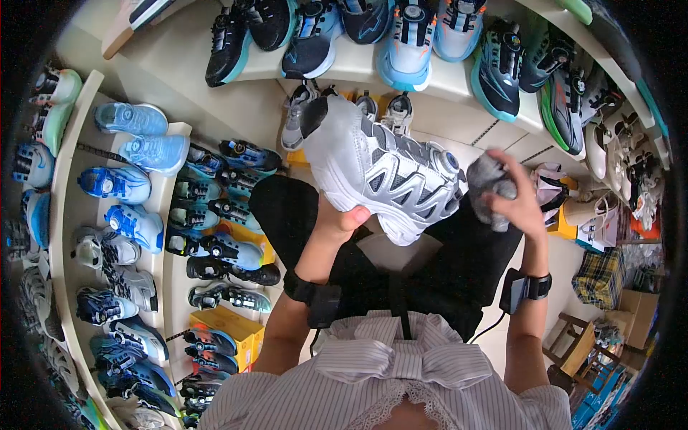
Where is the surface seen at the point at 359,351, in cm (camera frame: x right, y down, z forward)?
(1.7, 13.6, 19.8)

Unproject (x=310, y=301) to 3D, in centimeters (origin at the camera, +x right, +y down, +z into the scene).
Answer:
(-4.4, 11.2, 28.7)

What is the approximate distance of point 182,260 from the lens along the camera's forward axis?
71.3 centimetres

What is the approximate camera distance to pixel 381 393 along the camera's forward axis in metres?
0.156

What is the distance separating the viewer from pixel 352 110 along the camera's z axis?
0.511 feet

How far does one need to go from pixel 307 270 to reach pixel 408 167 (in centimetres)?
18.1

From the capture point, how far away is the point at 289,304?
29.1 centimetres

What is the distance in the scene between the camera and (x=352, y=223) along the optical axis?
0.670 feet

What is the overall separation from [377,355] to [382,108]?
74.8 centimetres

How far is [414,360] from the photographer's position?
187mm

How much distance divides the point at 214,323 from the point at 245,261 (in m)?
0.433

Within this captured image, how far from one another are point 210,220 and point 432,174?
76.7cm

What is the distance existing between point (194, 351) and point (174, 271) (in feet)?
1.126

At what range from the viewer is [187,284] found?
745 mm

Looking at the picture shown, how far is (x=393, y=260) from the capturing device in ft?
1.665

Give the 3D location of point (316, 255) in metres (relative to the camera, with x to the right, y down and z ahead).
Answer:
(-0.032, 0.045, 0.274)

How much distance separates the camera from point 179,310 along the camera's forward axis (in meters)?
0.699

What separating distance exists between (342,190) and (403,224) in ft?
0.391
